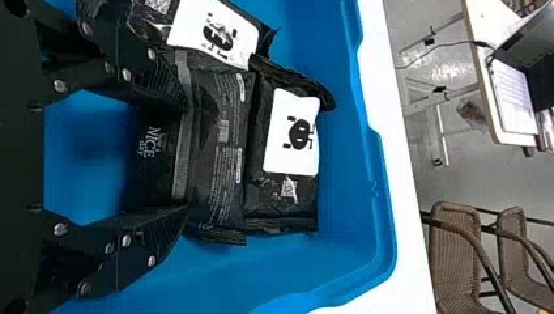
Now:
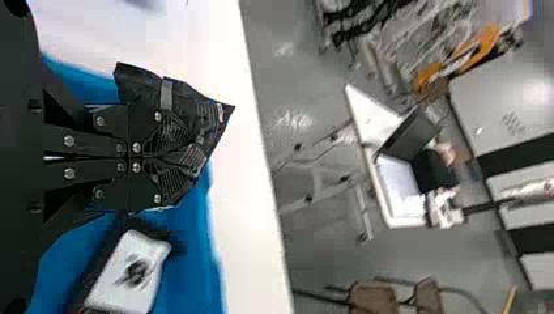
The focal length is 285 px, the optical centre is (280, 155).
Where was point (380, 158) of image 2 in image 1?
[494, 63]
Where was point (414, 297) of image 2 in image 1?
[496, 224]
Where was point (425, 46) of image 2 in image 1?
out of view
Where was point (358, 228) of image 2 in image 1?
[434, 152]
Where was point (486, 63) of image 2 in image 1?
out of view
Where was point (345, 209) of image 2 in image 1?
[421, 132]
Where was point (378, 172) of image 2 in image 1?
[490, 79]
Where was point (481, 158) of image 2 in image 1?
out of view
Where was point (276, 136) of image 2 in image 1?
hidden
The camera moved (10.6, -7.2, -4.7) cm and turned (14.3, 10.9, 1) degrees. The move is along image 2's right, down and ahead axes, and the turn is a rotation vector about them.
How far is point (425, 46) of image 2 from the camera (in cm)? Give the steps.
Same point in image 1: out of view, so can't triangulate
Depth by eye ≈ 488.0 cm
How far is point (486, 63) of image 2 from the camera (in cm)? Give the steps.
Same point in image 1: out of view, so can't triangulate
Depth by eye ≈ 711.3 cm
